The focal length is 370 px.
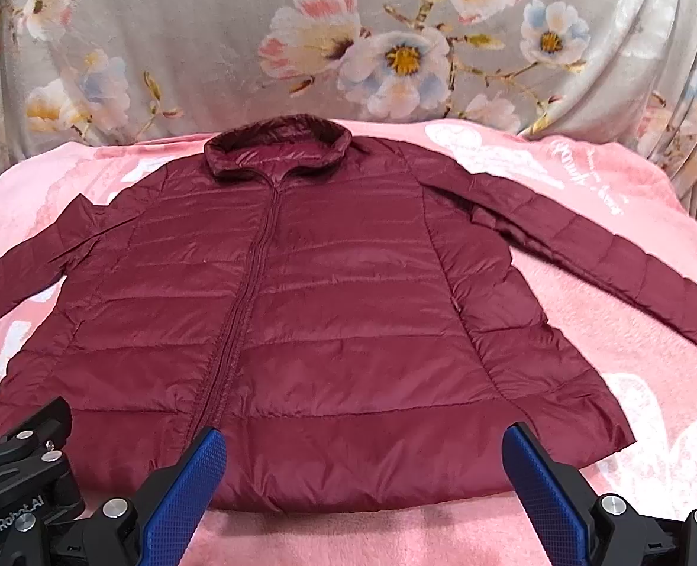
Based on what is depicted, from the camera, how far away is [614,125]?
2.044 feet

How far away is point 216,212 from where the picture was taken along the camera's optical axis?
443 mm

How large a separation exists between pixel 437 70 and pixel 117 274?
2.090 feet

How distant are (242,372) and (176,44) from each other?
617mm

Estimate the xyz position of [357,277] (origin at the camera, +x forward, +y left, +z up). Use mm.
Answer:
(318, -7, 5)

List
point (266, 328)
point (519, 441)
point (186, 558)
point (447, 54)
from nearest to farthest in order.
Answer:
point (519, 441) < point (186, 558) < point (266, 328) < point (447, 54)

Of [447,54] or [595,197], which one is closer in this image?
[595,197]

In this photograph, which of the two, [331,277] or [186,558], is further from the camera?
[331,277]

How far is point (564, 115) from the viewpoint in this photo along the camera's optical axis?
64.0 centimetres

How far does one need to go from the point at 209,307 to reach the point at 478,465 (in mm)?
235

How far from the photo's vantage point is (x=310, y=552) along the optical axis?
6.24 inches

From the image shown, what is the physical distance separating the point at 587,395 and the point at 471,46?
653mm

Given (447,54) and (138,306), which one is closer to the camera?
(138,306)

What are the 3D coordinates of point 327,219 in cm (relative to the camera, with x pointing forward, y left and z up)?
(41.1, 2.4, 7.2)

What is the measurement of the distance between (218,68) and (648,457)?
0.79 meters

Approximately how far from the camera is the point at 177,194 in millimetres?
489

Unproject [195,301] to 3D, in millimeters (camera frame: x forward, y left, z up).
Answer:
(296, 131, -13)

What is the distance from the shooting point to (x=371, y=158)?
1.685ft

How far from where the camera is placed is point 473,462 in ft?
0.55

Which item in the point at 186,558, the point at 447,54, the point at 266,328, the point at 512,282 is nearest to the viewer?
the point at 186,558

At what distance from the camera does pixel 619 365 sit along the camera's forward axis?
0.25m

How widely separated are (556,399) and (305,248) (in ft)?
0.86

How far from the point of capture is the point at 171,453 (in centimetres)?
17.1
